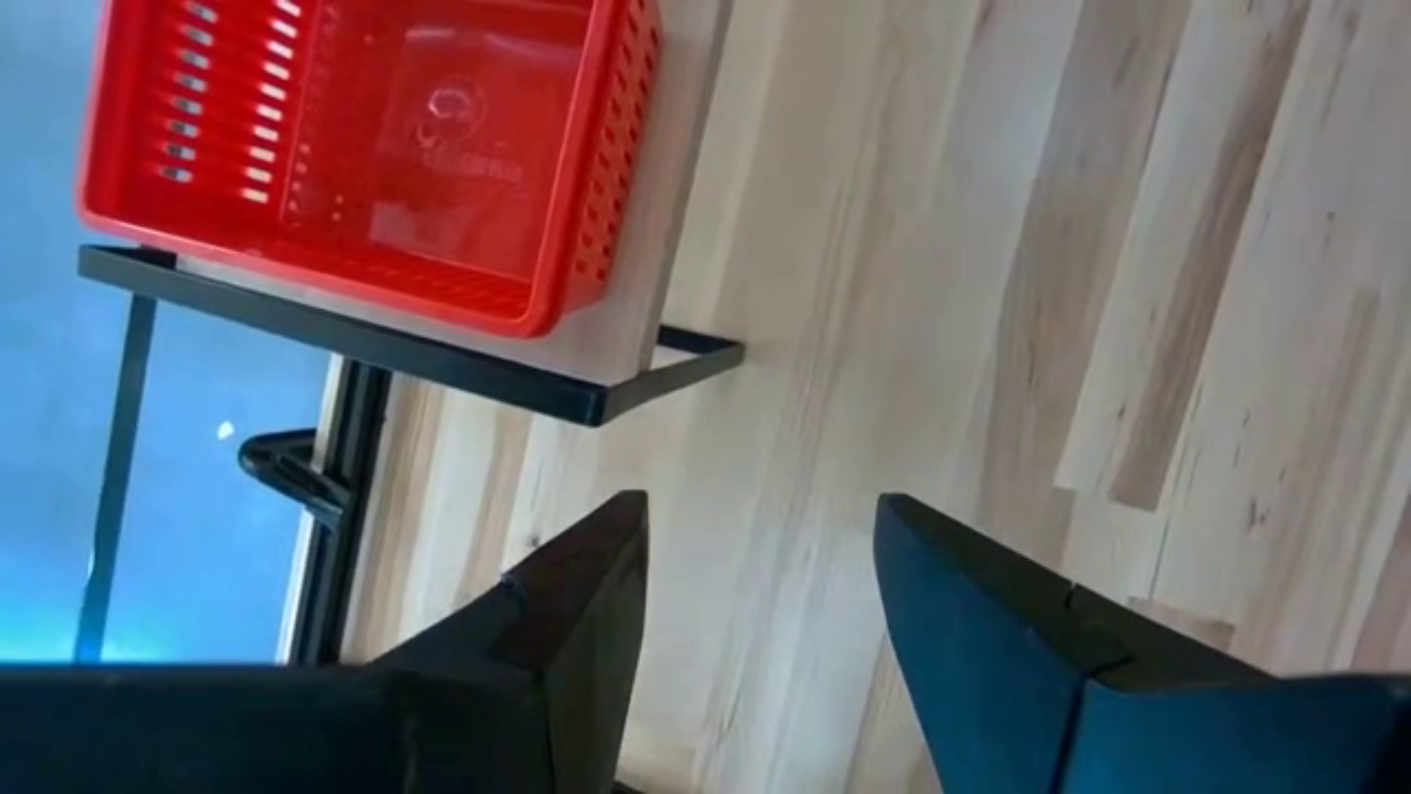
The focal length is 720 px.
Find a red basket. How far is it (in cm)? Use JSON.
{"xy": [364, 146], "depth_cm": 24.8}
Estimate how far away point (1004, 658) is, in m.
0.07
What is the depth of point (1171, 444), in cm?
32.2
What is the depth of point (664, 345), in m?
0.38
